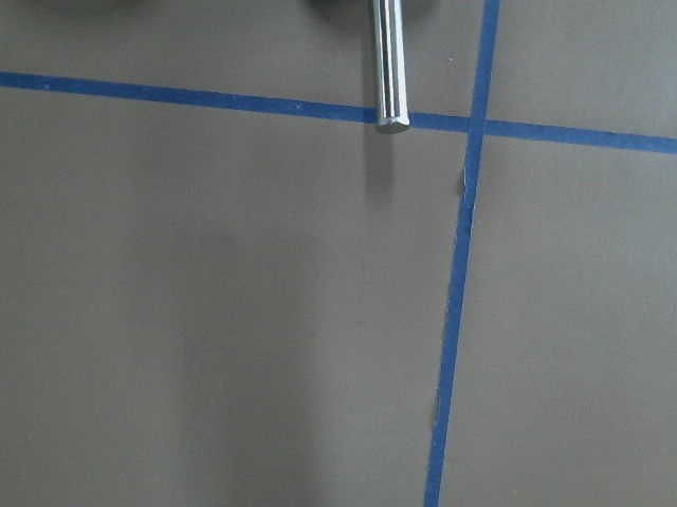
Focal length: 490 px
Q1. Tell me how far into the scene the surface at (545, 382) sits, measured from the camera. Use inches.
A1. Approximately 13.0 in.

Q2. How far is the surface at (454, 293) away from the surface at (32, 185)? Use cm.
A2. I'd say 29.4 cm.

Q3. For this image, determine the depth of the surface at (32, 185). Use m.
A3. Looks like 0.331 m.

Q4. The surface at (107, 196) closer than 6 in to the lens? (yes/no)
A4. no

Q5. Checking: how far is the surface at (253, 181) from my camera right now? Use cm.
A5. Looks like 32.7 cm.

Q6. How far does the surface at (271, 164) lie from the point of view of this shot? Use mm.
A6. The depth is 326 mm.

